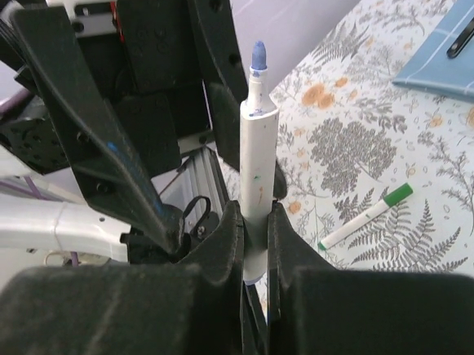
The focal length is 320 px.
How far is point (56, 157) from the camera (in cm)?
26.8
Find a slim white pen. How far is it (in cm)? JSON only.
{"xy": [259, 113], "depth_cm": 10.3}
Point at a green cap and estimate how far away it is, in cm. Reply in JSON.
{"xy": [405, 190], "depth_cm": 33.8}
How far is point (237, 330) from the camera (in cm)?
6.1
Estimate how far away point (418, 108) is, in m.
0.386
